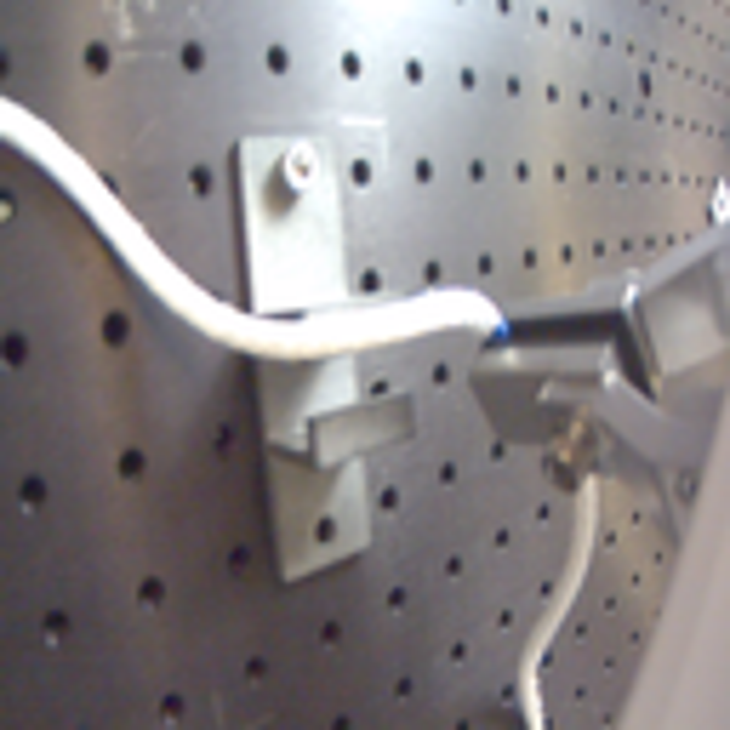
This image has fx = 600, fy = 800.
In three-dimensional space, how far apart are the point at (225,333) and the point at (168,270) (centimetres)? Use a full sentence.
A string stretched from the point at (225,333) to the point at (168,270) would measure 1.7 cm.

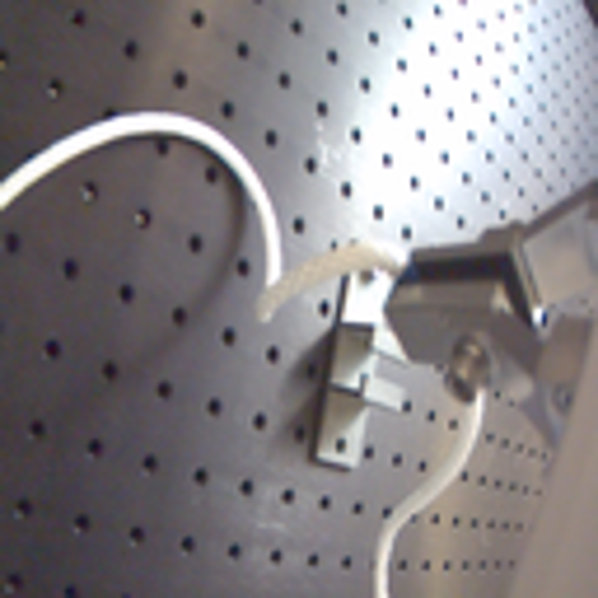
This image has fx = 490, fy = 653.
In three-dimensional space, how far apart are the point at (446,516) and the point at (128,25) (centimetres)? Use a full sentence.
A string stretched from the point at (446,516) to the point at (128,25) would measure 29.6 cm.

